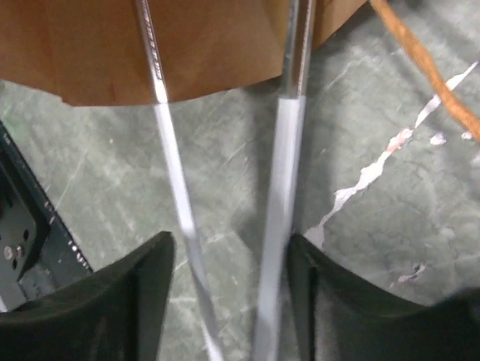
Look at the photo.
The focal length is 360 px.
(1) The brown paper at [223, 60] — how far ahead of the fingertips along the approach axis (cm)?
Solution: 4.1 cm
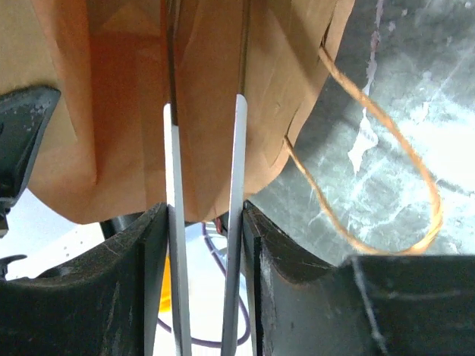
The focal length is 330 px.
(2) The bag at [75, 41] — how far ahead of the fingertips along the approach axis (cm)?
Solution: 11.3 cm
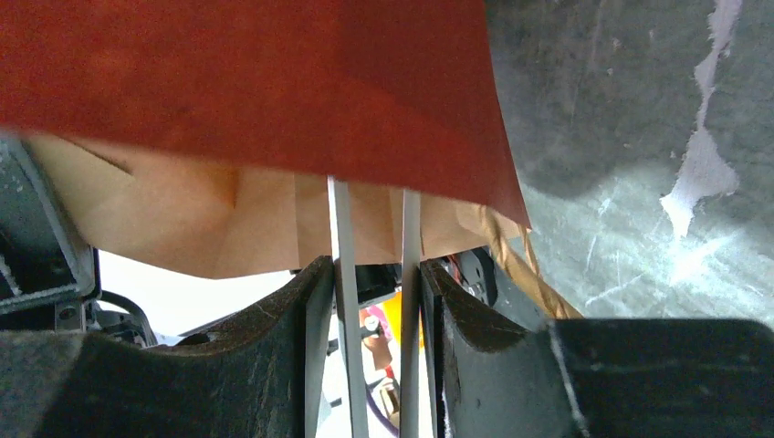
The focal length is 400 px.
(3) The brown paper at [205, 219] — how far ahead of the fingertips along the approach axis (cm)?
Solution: 5.2 cm
